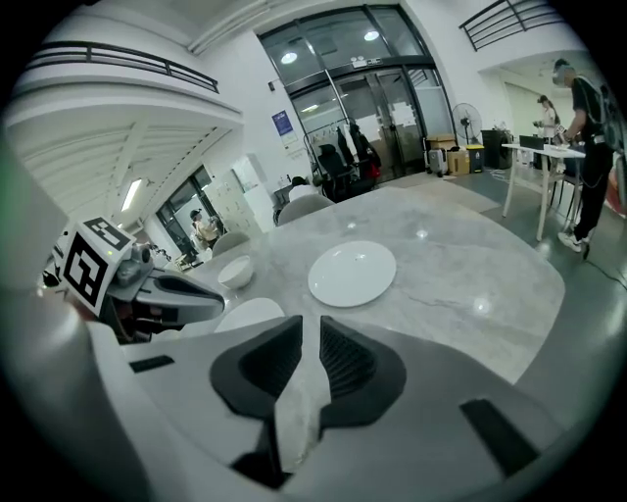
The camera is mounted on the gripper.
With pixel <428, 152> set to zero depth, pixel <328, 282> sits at -1.99 m.
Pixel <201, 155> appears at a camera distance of 2.73 m.
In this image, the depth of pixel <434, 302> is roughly 0.15 m.
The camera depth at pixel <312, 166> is 2.79 m.
